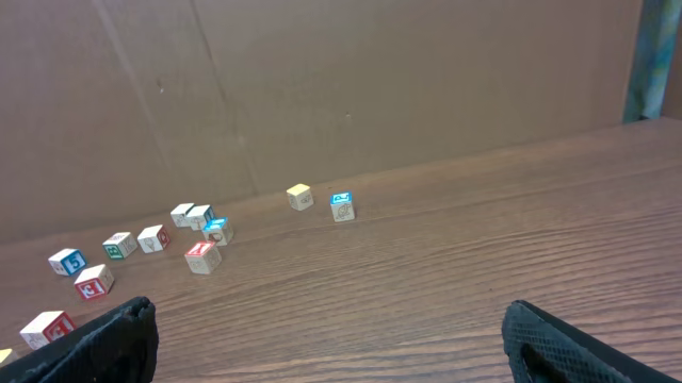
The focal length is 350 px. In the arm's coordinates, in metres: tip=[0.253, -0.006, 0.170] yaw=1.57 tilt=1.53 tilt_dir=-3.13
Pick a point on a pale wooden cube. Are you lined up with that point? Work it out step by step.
Pale wooden cube: pixel (50, 326)
Going straight down, the gripper lands: below the image
Gap right in the image ~ -0.356 m
Gap up in the image ~ 0.196 m
Image right, in the arm's axes = (cos(yaw), sin(yaw)) = (cos(1.57), sin(1.57)) = (0.001, 1.000)
Image up, in the arm's axes = (-sin(yaw), cos(yaw)) = (-1.000, 0.001)
Move = gap right * image right + gap up * image up = -0.356 * (0.001, 1.000) + 0.196 * (-1.000, 0.001) = (-0.196, -0.356) m
New position = tip + move = (0.253, -0.006) + (-0.196, -0.356) = (0.057, -0.362) m
Length of the move = sqrt((-0.196)**2 + (-0.356)**2) = 0.406 m
Lined up (within 0.02 m)? 0.406 >= 0.02, so no
